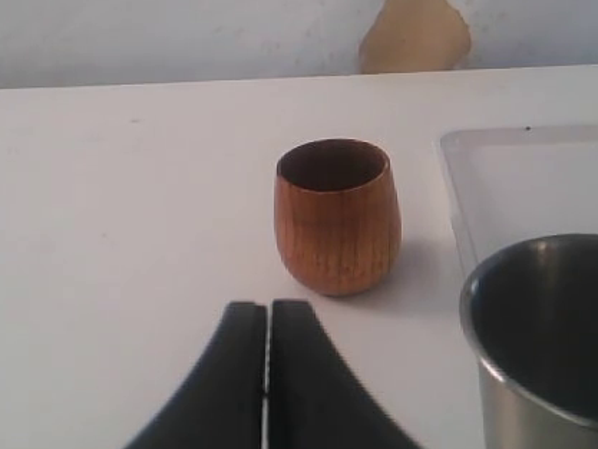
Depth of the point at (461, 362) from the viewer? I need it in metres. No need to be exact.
I'd estimate 0.38 metres.
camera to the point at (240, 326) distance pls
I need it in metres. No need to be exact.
Around 0.11 metres.
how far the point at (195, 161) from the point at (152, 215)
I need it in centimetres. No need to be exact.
About 9 centimetres.
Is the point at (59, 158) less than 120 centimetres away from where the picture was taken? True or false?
True.
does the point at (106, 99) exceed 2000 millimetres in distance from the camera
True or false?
False.
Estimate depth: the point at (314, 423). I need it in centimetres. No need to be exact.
The point at (314, 423) sits about 8 centimetres away.
